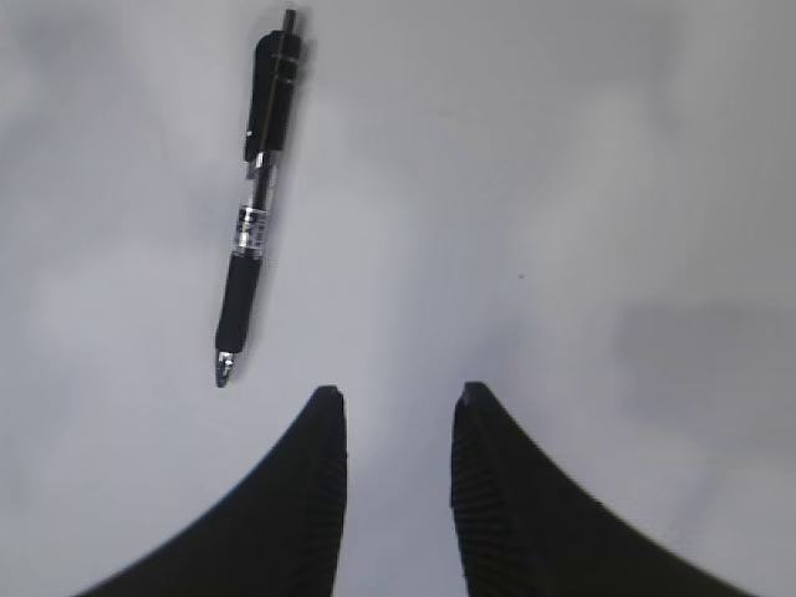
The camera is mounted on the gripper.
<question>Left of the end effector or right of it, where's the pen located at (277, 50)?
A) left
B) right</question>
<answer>A) left</answer>
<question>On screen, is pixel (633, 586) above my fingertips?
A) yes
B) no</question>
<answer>B) no</answer>
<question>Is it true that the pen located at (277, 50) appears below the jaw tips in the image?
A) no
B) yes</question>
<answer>A) no</answer>
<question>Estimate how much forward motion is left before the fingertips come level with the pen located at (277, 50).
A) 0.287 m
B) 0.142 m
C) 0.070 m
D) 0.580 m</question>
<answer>B) 0.142 m</answer>
